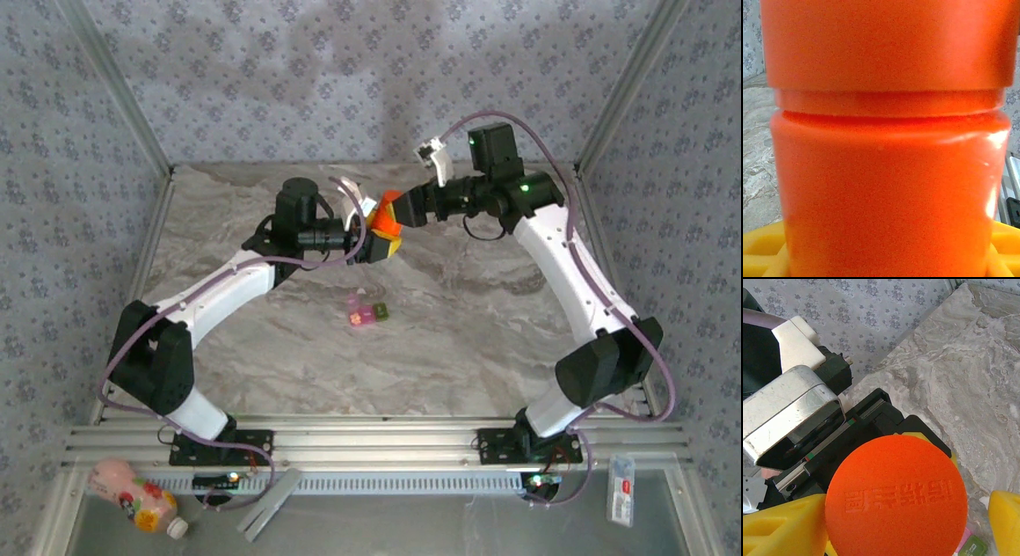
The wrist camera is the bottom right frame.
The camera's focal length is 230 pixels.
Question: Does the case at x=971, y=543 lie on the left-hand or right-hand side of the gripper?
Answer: The case at x=971, y=543? right.

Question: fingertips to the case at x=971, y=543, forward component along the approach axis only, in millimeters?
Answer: About 158 mm, forward only.

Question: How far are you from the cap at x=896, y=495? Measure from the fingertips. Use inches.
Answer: Something like 0.8 in.

